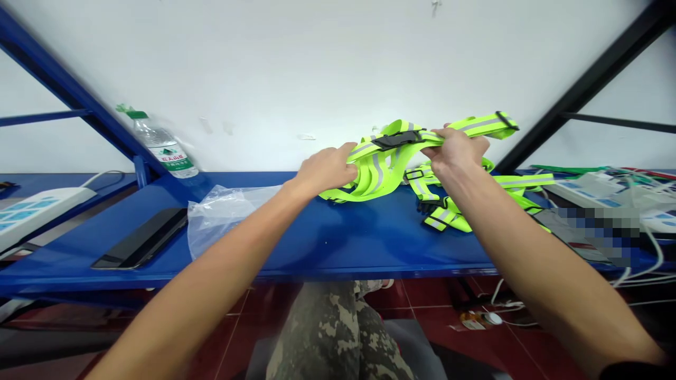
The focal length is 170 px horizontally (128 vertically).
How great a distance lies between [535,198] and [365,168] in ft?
1.80

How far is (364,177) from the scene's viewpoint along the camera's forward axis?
1.041 ft

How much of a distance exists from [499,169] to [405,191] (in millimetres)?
374

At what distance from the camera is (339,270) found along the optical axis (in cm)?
40.2

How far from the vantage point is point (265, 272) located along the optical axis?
39.5 cm

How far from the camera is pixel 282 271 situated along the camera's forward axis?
1.294 ft

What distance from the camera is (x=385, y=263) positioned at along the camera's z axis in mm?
419

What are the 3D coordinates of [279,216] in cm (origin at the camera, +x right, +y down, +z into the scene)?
(-6.7, 3.9, 19.1)

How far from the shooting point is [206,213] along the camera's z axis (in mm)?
345

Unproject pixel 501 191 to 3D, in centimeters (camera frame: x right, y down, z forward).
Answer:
(20.2, 0.1, 20.3)

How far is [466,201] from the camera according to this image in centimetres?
22.2

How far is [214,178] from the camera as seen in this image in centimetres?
55.1

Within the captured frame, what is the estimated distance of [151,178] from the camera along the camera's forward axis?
529mm

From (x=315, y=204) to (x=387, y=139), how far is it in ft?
0.94

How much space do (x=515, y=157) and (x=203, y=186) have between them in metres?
1.02

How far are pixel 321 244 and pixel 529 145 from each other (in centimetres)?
72.2

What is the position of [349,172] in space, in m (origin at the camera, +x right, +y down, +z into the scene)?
(0.018, -0.037, 0.255)

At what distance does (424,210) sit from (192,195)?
712mm
